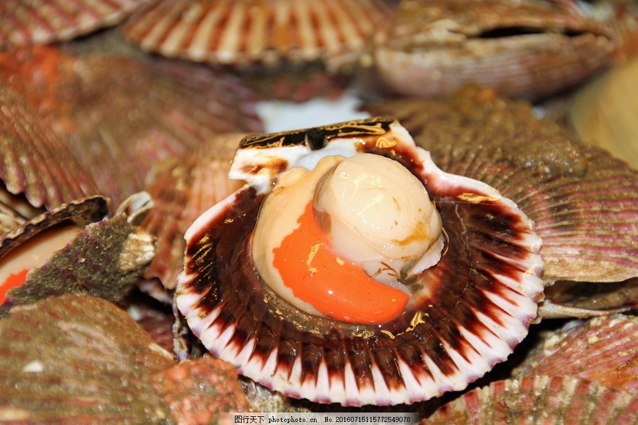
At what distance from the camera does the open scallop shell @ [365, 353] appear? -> About 20.0cm.
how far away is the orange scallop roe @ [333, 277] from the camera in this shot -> About 20.1cm.
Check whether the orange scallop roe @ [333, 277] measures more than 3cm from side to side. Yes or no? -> No.
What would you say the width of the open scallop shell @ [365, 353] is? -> About 8.1cm.
